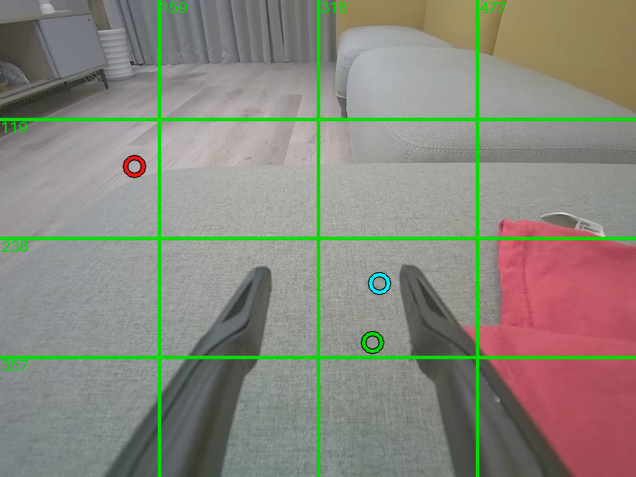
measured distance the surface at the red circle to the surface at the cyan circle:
54 in.
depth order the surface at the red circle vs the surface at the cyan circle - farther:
The surface at the red circle.
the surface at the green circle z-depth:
6 in.
